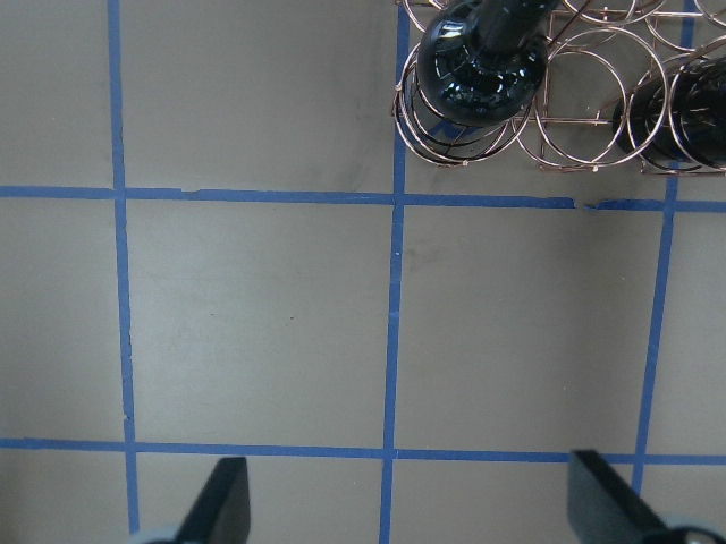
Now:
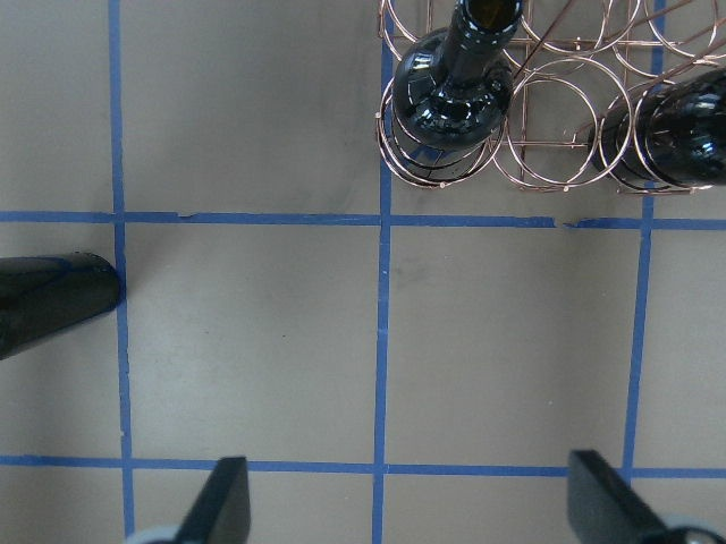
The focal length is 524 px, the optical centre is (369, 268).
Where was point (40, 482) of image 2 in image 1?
[41, 465]
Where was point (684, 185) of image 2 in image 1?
[717, 166]
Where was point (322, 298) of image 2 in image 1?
[332, 280]
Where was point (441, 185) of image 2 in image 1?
[463, 163]
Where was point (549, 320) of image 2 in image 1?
[566, 304]
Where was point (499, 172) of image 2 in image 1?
[522, 150]
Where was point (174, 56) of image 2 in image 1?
[176, 22]
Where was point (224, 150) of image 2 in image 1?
[229, 123]
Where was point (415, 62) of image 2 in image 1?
[443, 31]
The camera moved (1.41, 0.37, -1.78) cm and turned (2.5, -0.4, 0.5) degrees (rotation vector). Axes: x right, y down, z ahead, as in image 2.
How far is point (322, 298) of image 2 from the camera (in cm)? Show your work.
In image 1: (332, 280)
Lens distortion: small
Without the rotation = (332, 280) rotated by (-2.5, 0.4, -0.5) degrees = (336, 303)
Parallax in x = 336 - 322 = 14 px
Pixels from centre = 336 - 369 = -33 px
Depth = (focal length * move right - pixels from centre * move ahead) / parallax = (524 * 1.41 - (-33) * (-1.78)) / 14 = (738.84 - 58.74) / 14 = 680.1 / 14 = 48.6 cm
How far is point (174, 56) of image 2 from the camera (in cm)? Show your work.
In image 1: (176, 22)
Lens distortion: small
Without the rotation = (176, 22) rotated by (-2.5, 0.4, -0.5) degrees = (182, 52)
Parallax in x = 182 - 174 = 8 px, too small to triangulate
Depth by eye ≈ 46.2 cm
